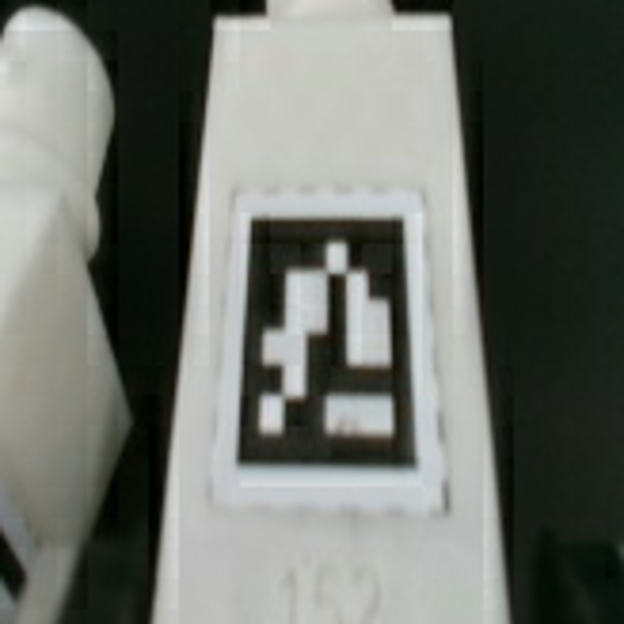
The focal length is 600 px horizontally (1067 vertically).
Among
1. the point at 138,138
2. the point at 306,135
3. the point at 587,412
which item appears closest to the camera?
the point at 306,135

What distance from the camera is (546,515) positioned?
0.10 metres

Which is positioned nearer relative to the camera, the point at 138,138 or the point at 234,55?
the point at 234,55

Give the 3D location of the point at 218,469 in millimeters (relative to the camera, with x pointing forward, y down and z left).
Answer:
(68, 10, 10)

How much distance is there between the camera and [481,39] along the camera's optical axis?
0.453ft

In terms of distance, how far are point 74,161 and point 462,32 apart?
88 mm

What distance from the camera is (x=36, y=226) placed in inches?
2.98

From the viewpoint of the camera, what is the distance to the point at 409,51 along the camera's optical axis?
89mm

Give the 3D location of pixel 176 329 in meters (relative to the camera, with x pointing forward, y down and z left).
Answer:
(0.113, 0.002, 0.025)

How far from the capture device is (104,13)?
14.3cm

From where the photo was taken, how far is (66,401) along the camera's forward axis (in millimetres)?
83

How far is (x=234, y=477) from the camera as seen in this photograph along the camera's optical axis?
0.220ft

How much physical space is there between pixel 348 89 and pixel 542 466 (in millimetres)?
50

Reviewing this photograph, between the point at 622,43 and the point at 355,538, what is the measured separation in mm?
109

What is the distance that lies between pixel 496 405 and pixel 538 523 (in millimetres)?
13

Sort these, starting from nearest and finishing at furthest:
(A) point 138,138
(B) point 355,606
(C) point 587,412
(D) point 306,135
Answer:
(B) point 355,606
(D) point 306,135
(C) point 587,412
(A) point 138,138

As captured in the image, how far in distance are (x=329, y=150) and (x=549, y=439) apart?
5.1cm

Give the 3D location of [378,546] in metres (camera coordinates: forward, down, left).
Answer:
(0.064, 0.014, -0.007)

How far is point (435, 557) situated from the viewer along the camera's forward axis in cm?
6.4

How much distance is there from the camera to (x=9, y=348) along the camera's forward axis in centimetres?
7.4

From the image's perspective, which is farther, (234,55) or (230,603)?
(234,55)

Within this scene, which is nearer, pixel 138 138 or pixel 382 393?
pixel 382 393

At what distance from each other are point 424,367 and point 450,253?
0.01 m
